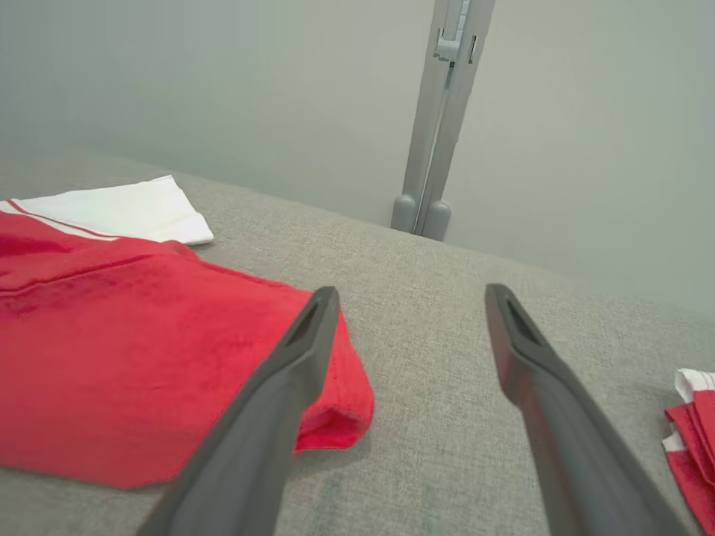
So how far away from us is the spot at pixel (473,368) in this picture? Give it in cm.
Approx. 24 centimetres.
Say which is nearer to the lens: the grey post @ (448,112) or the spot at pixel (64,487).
The spot at pixel (64,487).
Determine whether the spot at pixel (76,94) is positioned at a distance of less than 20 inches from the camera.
No.
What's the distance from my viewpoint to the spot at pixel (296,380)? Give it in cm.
Approx. 8 centimetres.
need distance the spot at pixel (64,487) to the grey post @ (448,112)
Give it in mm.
Approx. 579 millimetres.
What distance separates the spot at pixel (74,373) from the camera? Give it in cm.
Approx. 18 centimetres.
